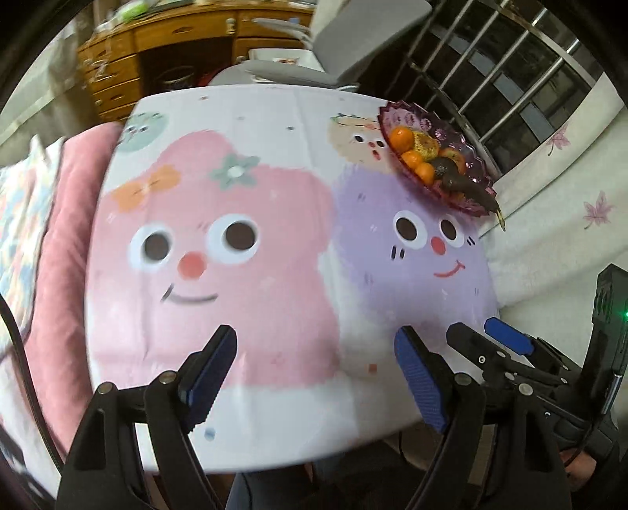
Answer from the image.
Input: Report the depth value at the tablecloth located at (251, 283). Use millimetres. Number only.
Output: 274
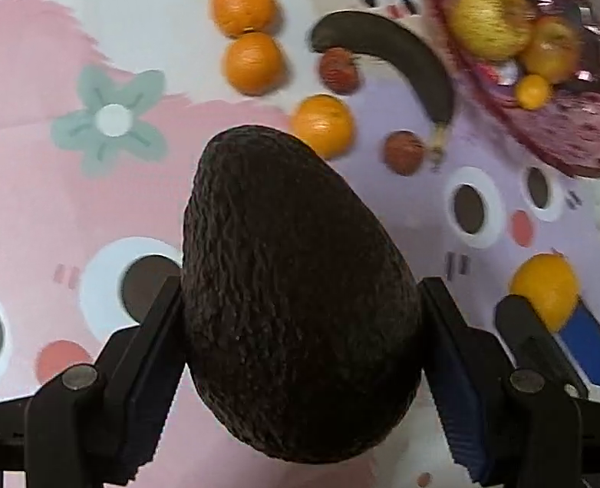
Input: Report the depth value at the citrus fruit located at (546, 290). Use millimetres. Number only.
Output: 172
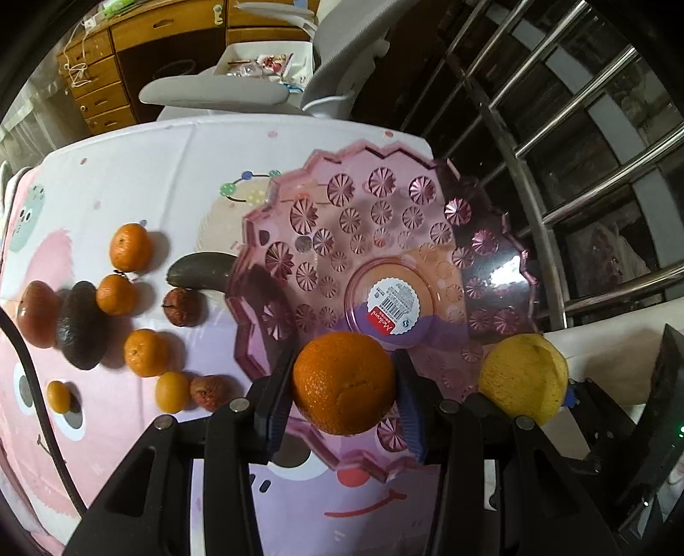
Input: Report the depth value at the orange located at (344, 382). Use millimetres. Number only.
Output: 90
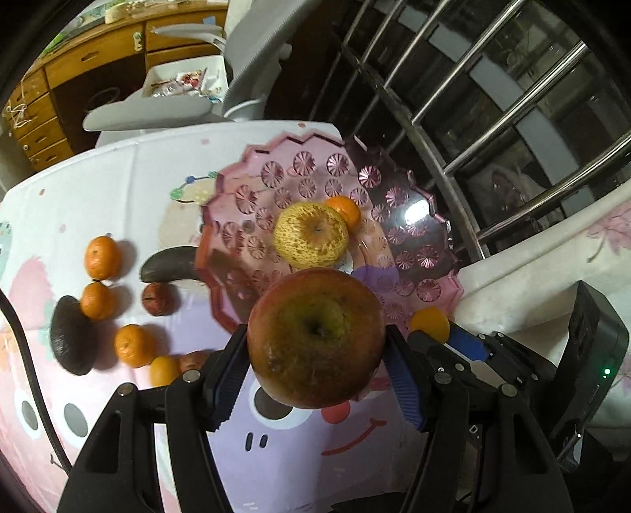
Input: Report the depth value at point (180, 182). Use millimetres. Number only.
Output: 250
